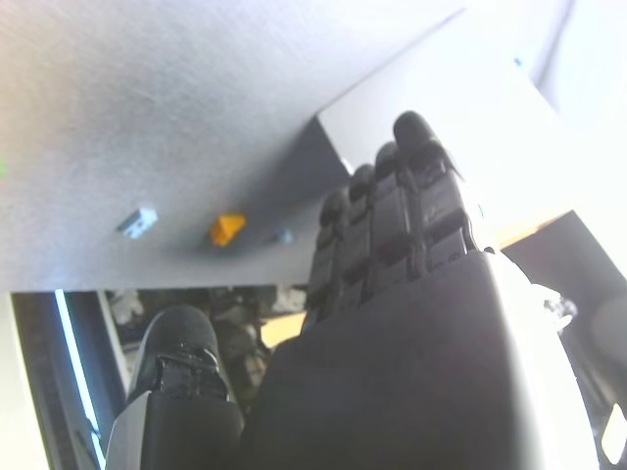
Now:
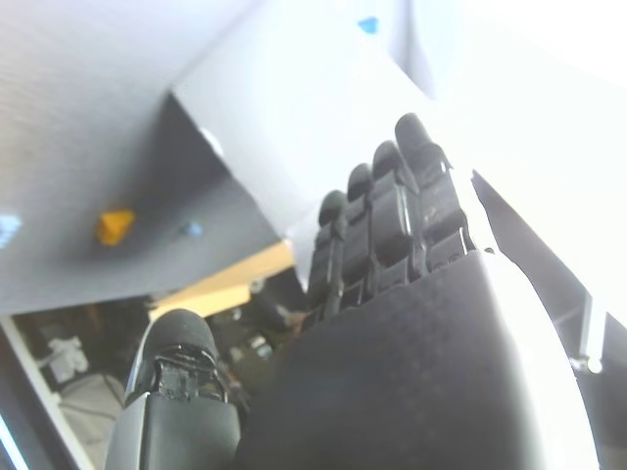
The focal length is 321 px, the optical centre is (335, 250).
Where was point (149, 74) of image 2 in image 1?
[303, 100]
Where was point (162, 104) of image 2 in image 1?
[304, 126]
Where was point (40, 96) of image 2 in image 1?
[210, 112]
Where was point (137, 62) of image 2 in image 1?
[298, 88]
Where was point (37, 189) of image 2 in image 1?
[179, 190]
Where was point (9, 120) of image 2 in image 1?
[178, 131]
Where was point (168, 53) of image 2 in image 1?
[327, 81]
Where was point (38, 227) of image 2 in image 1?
[167, 222]
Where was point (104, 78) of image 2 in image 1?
[266, 101]
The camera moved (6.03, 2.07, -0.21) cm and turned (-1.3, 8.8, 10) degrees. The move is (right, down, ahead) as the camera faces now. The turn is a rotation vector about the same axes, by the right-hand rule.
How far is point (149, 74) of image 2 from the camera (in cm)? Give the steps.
In image 1: (303, 100)
Lens distortion: small
Without the rotation = (303, 100) rotated by (1.3, -8.8, -10) degrees = (224, 98)
Shift in x = 224 - 149 = 75 px
Pixels from centre = 224 - 335 = -111 px
Depth = (focal length × move right - pixels from centre × move ahead) / shift = (321 × 6.03 - (-111) × (-0.21)) / 75 = (1935.63 - 23.31) / 75 = 1912.32 / 75 = 25.5 cm
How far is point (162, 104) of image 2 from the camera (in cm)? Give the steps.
In image 1: (304, 126)
Lens distortion: small
Without the rotation = (304, 126) rotated by (1.3, -8.8, -10) degrees = (230, 125)
Shift in x = 230 - 162 = 68 px
Pixels from centre = 230 - 335 = -105 px
Depth = (focal length × move right - pixels from centre × move ahead) / shift = (321 × 6.03 - (-105) × (-0.21)) / 68 = (1935.63 - 22.05) / 68 = 1913.58 / 68 = 28.1 cm
